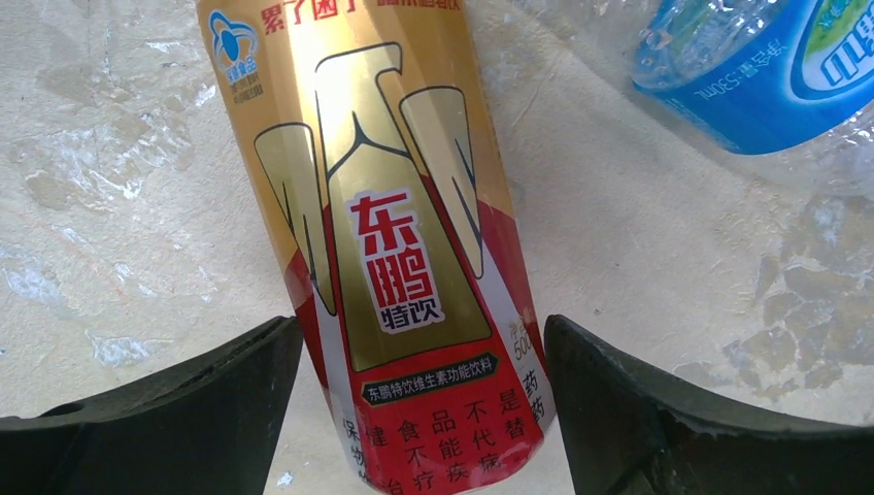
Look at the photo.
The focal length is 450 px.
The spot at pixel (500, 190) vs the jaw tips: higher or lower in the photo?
Higher.

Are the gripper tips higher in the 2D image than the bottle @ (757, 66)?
No.

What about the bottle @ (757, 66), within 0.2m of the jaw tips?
Yes.

